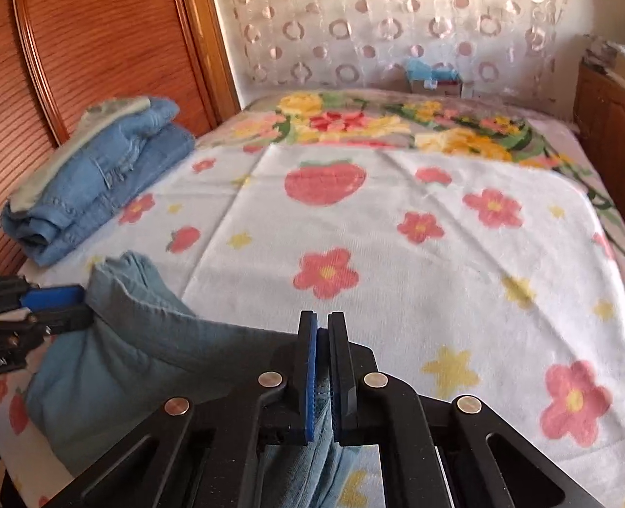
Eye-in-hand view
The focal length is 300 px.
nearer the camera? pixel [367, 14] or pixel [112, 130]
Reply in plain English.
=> Depth-wise, of pixel [367, 14] and pixel [112, 130], the nearer is pixel [112, 130].
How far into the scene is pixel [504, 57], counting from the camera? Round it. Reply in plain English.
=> The depth of pixel [504, 57] is 126cm.
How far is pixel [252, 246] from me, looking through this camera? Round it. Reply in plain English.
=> In this image, the depth of pixel [252, 246] is roughly 24cm.
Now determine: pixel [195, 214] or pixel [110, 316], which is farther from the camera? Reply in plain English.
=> From the camera's viewpoint, the farther of pixel [195, 214] and pixel [110, 316] is pixel [195, 214].
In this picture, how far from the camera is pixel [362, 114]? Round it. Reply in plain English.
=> Looking through the camera, pixel [362, 114] is about 108cm away.
